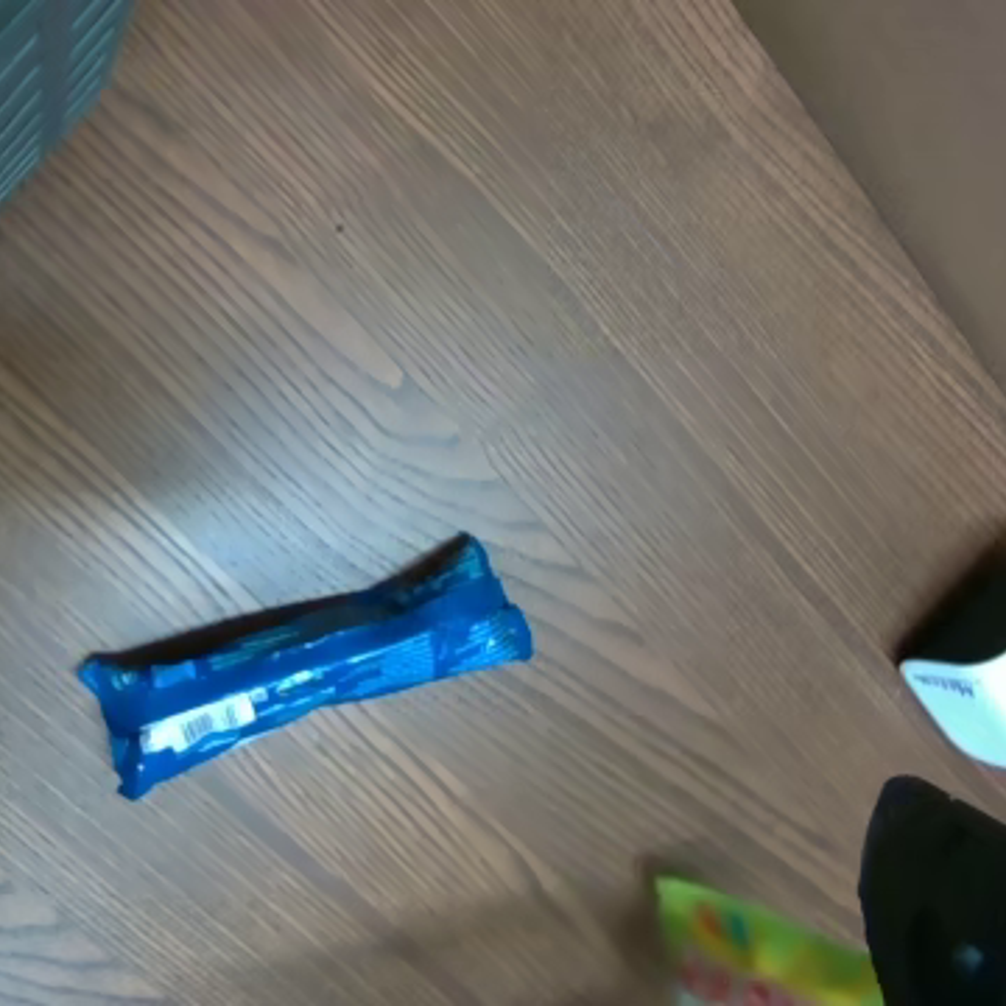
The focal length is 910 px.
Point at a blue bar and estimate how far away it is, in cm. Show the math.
Pixel: (305, 666)
Opposite edges: (108, 729), (501, 589)
Apparent size = √((501 - 108)² + (729 - 589)²) = 417 px
True size ≈ 18.1 cm
Depth = focal length · true size / apparent size = 910 · 18.1 / 417 = 39.5 cm
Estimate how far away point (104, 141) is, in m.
0.38
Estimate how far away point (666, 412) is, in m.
0.46
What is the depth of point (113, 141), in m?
0.38
